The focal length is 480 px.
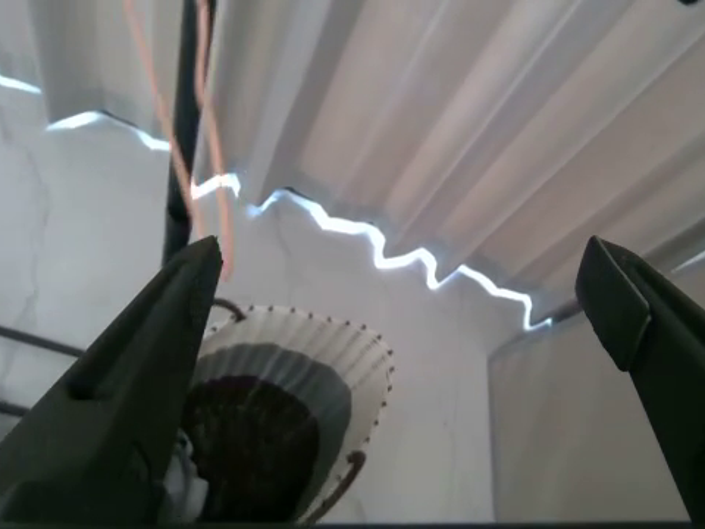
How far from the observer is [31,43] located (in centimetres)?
111.1

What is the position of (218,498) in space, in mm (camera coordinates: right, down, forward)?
(-273, 477, 972)

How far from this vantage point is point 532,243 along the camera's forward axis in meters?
1.388

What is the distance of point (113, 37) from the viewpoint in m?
1.141

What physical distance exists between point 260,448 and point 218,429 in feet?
0.340

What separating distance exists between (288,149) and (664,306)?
1150 millimetres

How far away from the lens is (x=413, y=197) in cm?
130.7

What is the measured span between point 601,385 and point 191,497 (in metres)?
0.914

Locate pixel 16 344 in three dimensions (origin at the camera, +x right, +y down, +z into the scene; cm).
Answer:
(-70.0, 16.7, 100.6)

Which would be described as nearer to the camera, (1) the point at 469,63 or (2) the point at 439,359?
(1) the point at 469,63

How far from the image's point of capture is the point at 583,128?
3.371 ft

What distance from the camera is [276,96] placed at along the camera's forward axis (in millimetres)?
1097

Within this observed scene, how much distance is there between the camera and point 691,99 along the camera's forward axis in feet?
3.141

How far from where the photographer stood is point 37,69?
1162 millimetres

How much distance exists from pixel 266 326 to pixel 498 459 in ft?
2.682

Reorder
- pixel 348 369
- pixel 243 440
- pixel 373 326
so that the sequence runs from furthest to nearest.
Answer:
pixel 373 326
pixel 243 440
pixel 348 369

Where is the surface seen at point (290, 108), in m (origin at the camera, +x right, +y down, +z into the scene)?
(-0.142, -0.357, 1.093)

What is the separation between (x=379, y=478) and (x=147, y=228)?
2.813ft

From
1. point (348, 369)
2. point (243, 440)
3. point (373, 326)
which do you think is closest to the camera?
point (348, 369)

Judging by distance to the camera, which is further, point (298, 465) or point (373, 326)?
point (373, 326)

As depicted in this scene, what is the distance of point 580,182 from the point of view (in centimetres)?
117.8

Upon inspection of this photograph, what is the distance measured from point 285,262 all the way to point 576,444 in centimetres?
86.3
